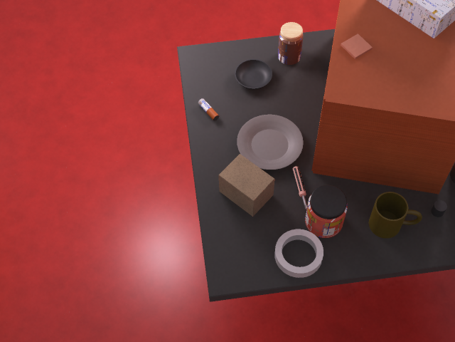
How far is the box at (246, 184) located from the mug at (390, 210)?
A: 1.50 m B: 0.33 m C: 0.16 m D: 0.71 m
-> B
How far is point (302, 198) located from the jar at (290, 43)?
A: 0.40 m B: 0.28 m C: 0.19 m D: 0.13 m
-> A
How far is point (272, 262) located from point (341, 328)?
A: 1.07 m B: 0.25 m C: 0.66 m D: 0.41 m
-> C
How far is point (90, 309) located from point (414, 126)?
A: 1.99 m B: 0.70 m C: 1.18 m D: 3.35 m
-> C
How far is point (326, 194) located from point (278, 320)?
A: 0.72 m B: 1.57 m
-> A
